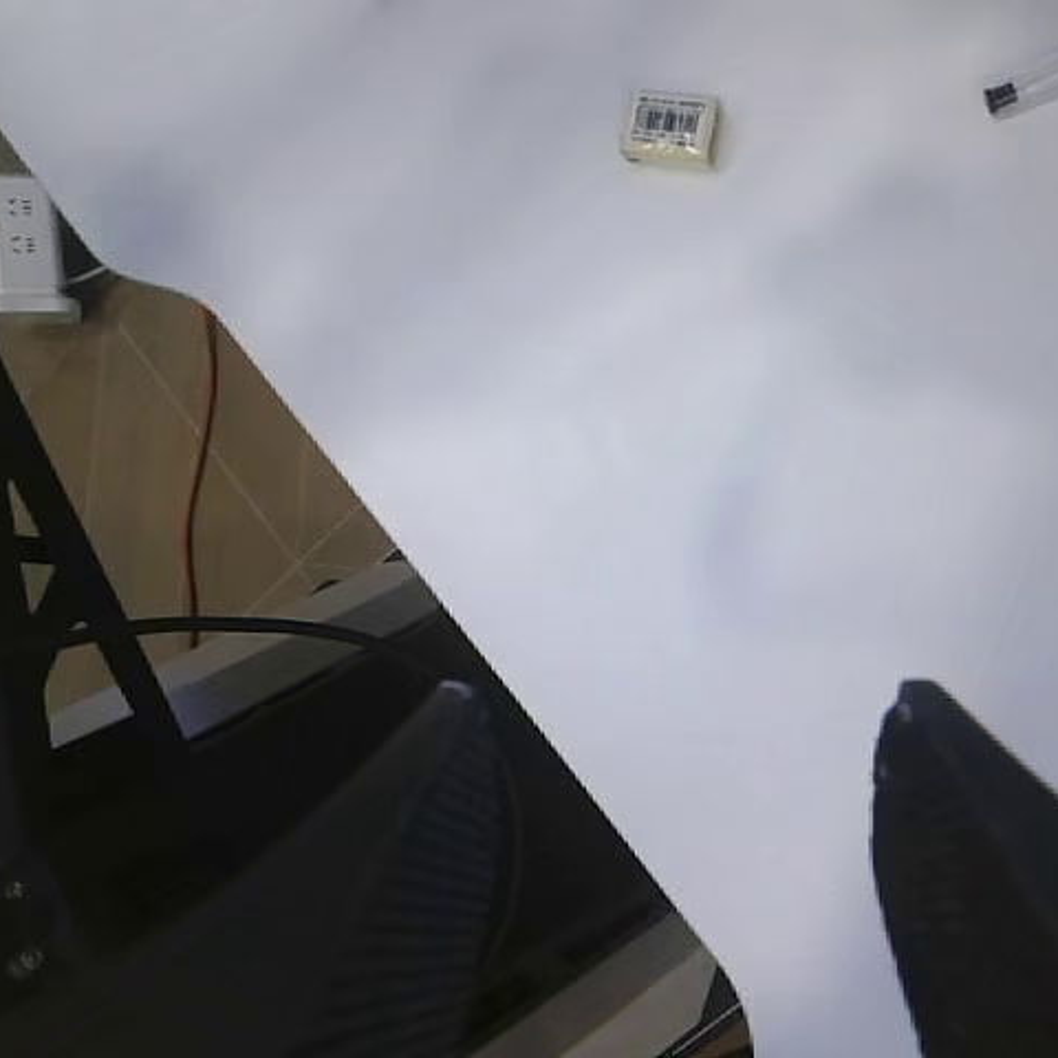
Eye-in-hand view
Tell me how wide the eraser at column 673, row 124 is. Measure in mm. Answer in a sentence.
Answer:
To grasp the eraser at column 673, row 124, the gripper must open about 32 millimeters.
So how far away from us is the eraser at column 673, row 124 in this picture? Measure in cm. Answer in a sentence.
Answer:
Measured from the camera, the eraser at column 673, row 124 is 37.7 centimeters away.
